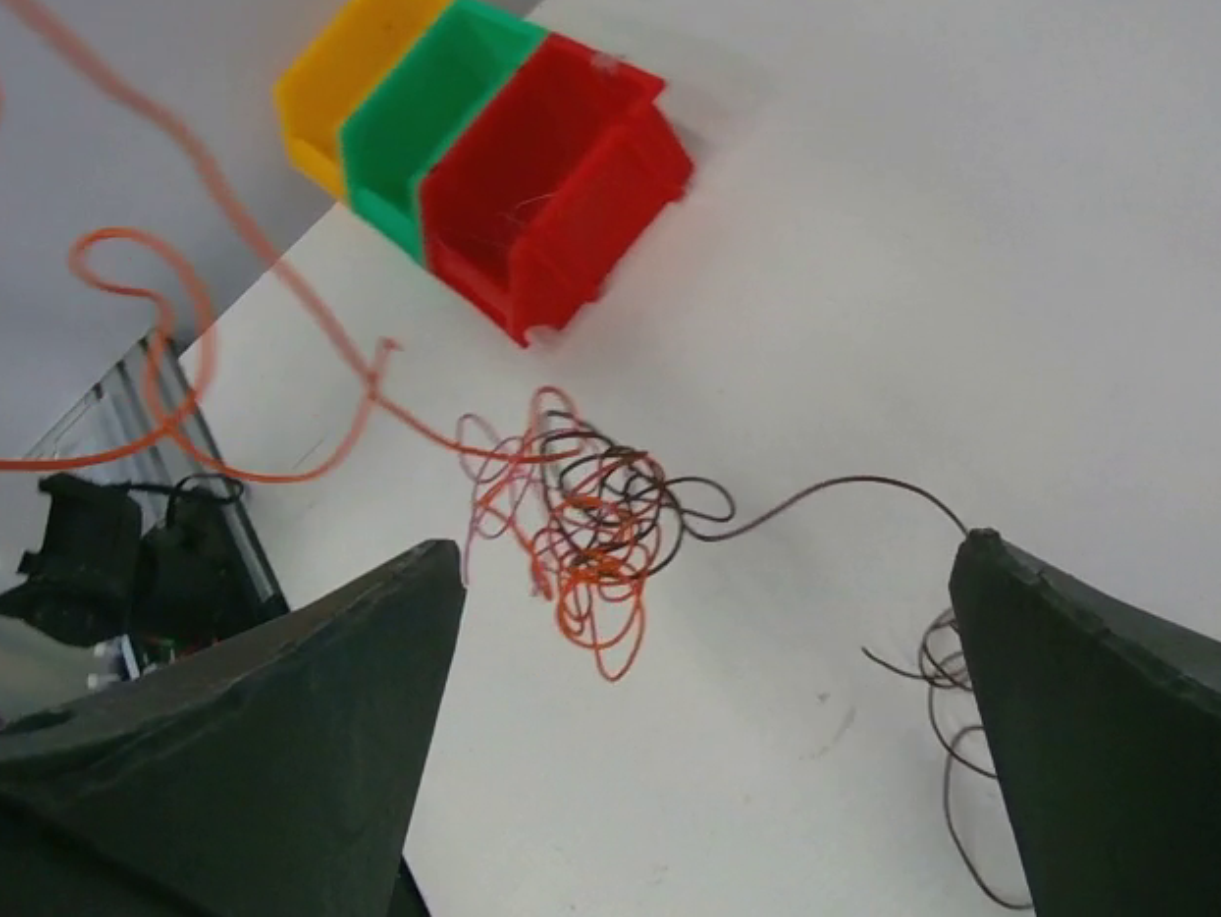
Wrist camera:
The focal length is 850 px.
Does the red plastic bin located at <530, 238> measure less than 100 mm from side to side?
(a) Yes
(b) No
b
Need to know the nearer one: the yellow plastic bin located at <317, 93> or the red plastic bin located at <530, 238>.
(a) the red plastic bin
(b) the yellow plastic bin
a
